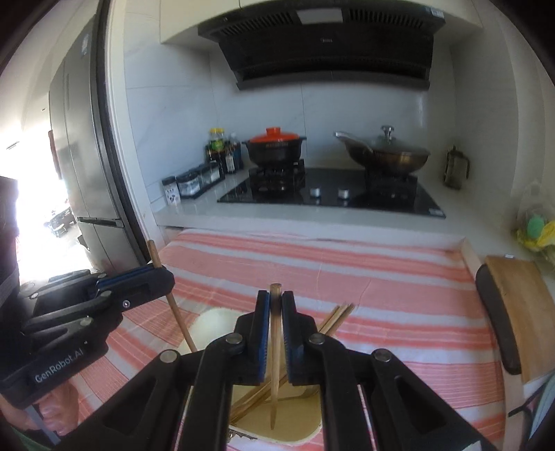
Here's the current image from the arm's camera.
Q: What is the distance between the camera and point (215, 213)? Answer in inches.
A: Estimated at 25.3 inches.
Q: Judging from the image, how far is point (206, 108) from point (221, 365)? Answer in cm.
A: They're about 116.4 centimeters apart.
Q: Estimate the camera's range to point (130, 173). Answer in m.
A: Roughly 0.593 meters from the viewpoint.
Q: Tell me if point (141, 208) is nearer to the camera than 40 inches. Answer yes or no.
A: Yes
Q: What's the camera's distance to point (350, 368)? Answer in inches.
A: It's roughly 2.4 inches from the lens.
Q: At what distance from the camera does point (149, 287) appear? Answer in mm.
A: About 119 millimeters from the camera.
